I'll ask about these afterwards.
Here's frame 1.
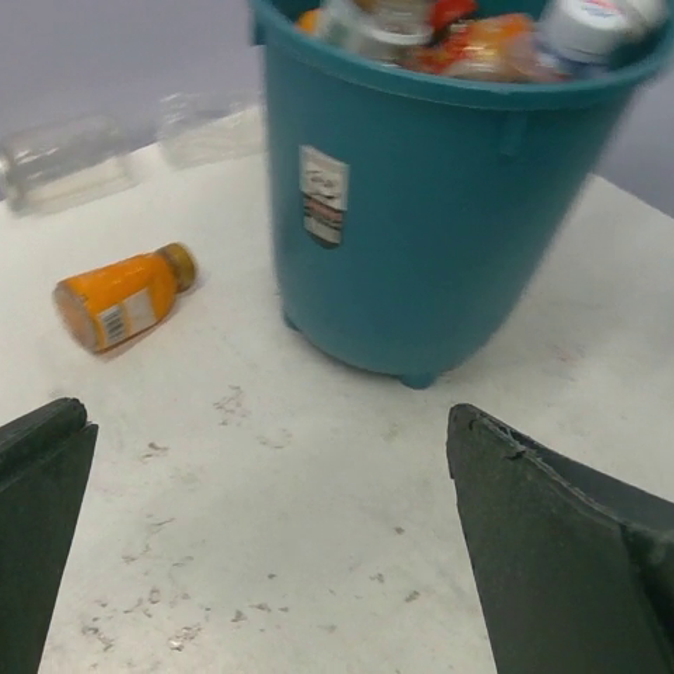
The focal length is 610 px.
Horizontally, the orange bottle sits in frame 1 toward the left.
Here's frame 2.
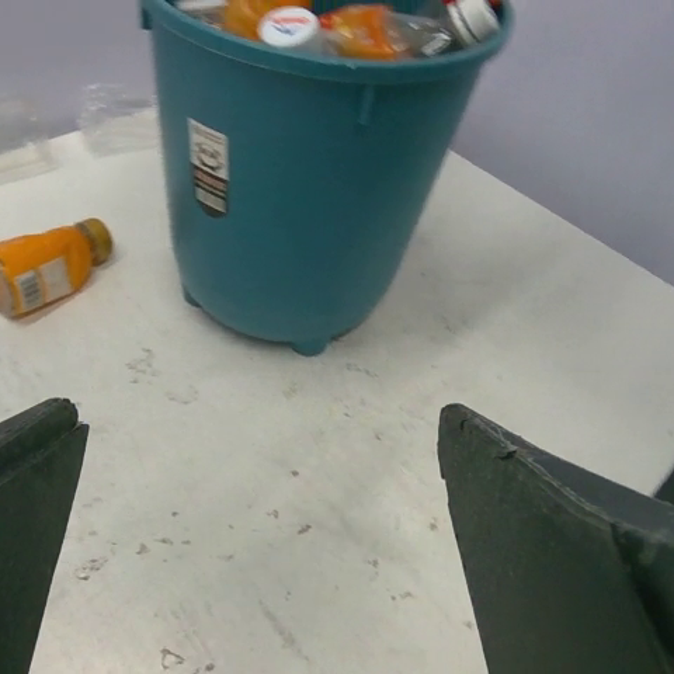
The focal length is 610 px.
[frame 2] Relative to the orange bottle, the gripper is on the right.
